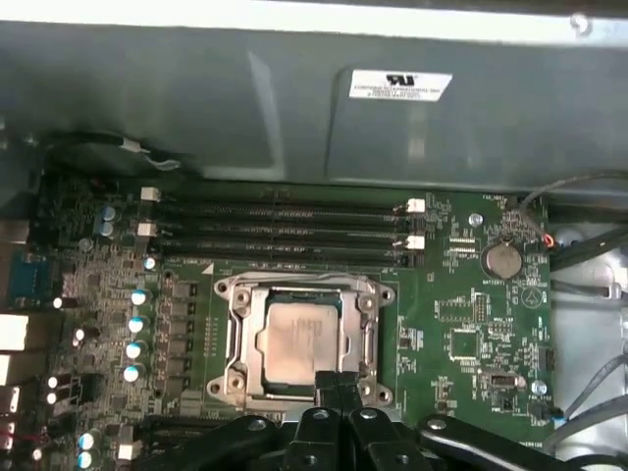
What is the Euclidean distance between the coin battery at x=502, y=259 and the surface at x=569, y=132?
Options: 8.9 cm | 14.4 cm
8.9 cm
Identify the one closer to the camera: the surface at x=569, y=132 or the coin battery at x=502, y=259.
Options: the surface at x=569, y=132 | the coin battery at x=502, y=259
the surface at x=569, y=132
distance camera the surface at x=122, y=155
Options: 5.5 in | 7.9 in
7.9 in
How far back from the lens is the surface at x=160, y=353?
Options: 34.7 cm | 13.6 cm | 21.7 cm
21.7 cm
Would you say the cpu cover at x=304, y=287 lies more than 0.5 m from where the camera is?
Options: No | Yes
No
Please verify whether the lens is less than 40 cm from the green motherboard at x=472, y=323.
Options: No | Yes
Yes
